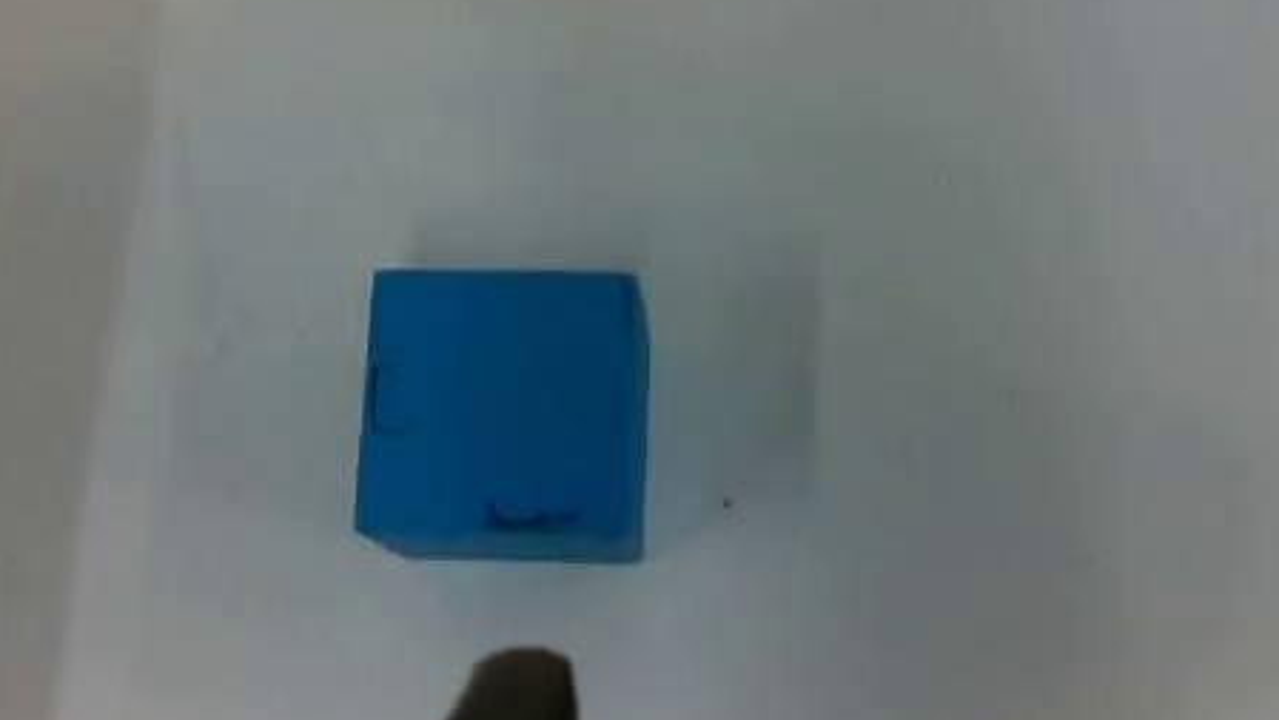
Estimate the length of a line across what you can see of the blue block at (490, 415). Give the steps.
Actual size ≈ 5.0 cm
Edge pixels: (365, 412), (644, 419)
Size in the image = √((644 − 365)² + (419 − 412)²) = 279 px
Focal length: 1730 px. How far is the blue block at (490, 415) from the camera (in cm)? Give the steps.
Distance = focal length × actual size / size in the image = 1730 × 5.0 / 279 = 31.0 cm
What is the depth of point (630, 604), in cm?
35.1
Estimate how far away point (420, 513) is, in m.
0.307
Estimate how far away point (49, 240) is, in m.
0.378
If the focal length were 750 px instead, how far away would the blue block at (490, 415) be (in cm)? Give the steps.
Distance = focal length × actual size / size in the image = 750 × 5.0 / 279 = 13.4 cm
